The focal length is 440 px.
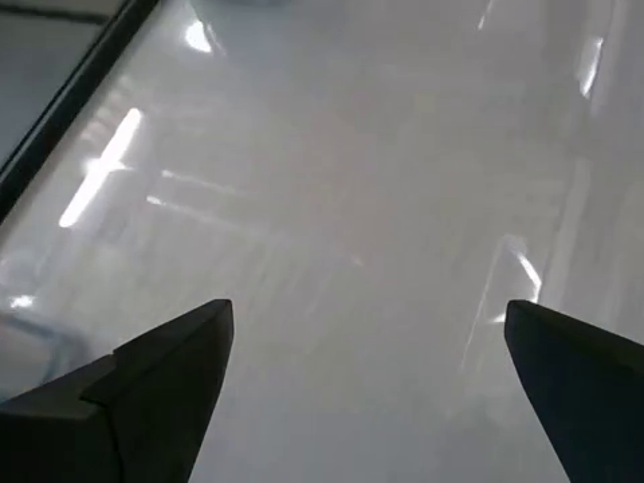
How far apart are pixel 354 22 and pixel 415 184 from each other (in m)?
0.17

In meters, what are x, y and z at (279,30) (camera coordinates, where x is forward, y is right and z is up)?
(0.392, -0.038, 0.190)

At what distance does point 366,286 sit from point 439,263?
0.05m

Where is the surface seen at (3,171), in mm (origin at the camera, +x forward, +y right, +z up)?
(392, -283, 63)

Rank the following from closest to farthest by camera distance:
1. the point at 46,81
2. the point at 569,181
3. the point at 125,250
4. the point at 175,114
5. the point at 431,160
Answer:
the point at 569,181 < the point at 431,160 < the point at 125,250 < the point at 175,114 < the point at 46,81

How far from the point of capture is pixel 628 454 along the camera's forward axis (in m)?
0.07

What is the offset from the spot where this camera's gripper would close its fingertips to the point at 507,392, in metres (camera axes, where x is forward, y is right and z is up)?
(0.113, 0.083, -0.059)

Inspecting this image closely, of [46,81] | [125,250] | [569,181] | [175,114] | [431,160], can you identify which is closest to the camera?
[569,181]

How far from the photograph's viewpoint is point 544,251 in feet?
0.81

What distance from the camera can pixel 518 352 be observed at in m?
0.10

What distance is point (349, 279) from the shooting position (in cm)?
27.3

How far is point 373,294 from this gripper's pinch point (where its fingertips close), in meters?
0.16

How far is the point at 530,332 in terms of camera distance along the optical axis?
94mm

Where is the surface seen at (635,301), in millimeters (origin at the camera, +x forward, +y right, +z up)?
(222, 165, -32)

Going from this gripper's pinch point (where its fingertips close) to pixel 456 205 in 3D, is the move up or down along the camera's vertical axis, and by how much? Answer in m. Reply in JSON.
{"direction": "up", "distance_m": 0.043}

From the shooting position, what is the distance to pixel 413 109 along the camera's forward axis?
0.31m

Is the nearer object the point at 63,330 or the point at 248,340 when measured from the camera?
the point at 248,340

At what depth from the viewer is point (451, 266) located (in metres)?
0.26

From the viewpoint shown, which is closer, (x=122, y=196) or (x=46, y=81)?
(x=122, y=196)

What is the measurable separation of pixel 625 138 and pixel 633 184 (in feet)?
0.11

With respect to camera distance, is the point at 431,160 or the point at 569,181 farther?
the point at 431,160

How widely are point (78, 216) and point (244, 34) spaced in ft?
0.72

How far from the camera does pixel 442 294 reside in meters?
0.25

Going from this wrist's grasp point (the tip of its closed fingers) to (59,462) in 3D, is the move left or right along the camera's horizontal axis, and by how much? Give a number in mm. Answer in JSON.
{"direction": "left", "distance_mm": 44}

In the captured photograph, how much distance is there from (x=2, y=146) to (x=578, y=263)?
2.42 meters

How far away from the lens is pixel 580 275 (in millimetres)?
235

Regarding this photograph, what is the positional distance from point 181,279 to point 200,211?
0.179 ft
